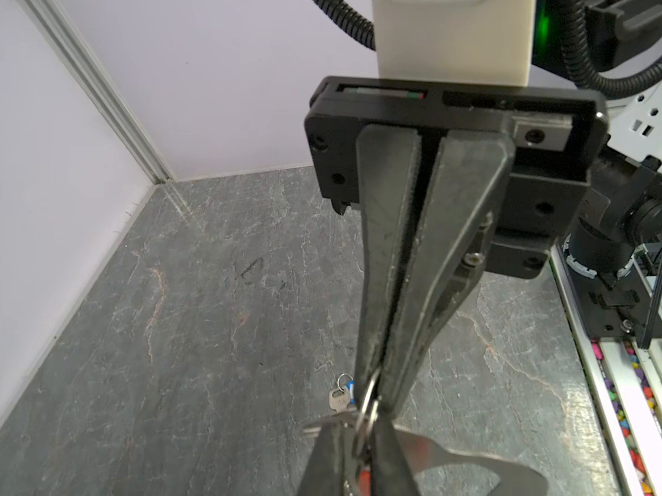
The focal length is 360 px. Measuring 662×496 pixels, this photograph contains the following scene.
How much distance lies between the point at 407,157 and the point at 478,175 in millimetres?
22

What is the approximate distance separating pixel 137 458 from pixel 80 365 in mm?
181

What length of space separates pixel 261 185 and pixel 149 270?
0.772 ft

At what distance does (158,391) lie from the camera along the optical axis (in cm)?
46.4

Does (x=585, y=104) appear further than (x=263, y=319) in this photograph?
No

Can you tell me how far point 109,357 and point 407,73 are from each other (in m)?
0.56

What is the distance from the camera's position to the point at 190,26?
0.59m

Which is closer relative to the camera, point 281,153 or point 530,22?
point 530,22

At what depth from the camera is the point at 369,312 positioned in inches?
4.07

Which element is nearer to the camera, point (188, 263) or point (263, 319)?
point (263, 319)

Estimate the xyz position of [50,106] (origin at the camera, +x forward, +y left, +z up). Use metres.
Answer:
(0.618, 0.467, 0.221)

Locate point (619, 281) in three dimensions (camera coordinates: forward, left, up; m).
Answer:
(0.383, -0.322, -0.035)

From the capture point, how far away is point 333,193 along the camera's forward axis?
160 millimetres

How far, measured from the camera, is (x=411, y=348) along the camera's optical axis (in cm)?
9.6

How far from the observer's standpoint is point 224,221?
2.110 ft

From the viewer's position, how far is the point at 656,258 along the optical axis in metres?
0.40

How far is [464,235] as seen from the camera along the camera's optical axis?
0.332ft

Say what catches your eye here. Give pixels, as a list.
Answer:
- small split ring [365, 410]
- keyring [486, 482]
